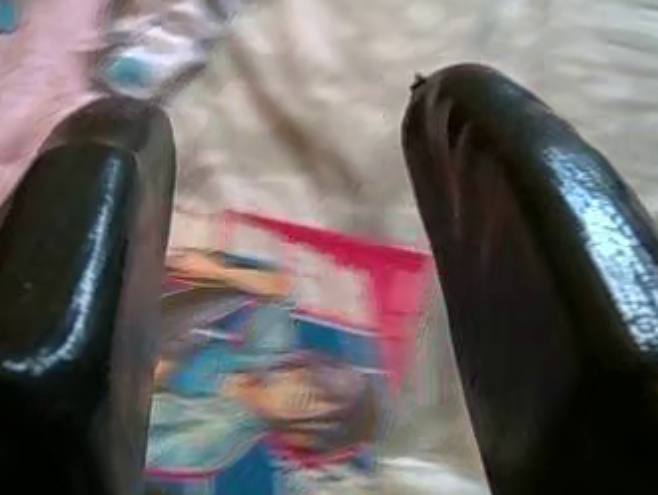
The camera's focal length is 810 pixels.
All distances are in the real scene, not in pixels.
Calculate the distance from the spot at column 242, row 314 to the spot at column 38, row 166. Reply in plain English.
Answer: About 31.7 centimetres, straight-line.
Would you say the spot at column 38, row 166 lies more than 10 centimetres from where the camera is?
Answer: nope
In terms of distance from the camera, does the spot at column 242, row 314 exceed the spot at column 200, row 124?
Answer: nope
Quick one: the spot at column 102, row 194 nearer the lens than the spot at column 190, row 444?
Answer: yep
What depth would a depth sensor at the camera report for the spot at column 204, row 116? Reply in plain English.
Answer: Maybe 48.8 centimetres.
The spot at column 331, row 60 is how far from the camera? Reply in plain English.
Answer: I'd say 52.2 centimetres.
